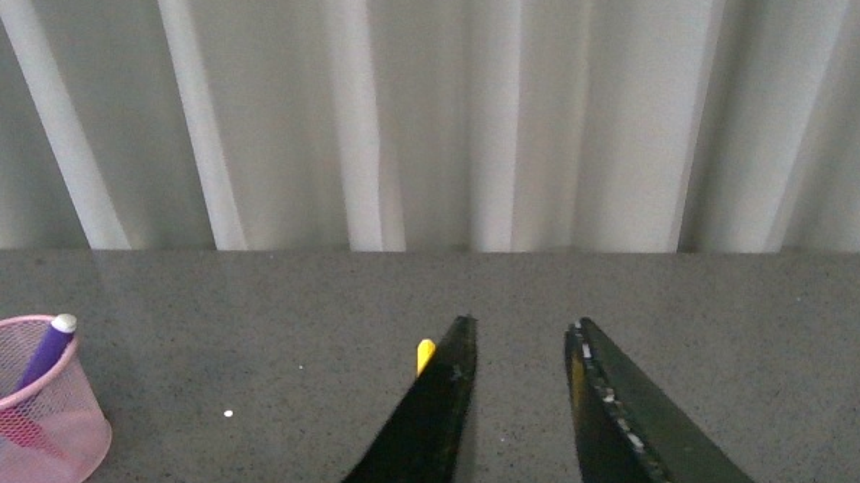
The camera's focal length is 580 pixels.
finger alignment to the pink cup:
left 28 cm; down 25 cm
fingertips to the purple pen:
38 cm
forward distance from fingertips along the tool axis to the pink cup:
17 cm
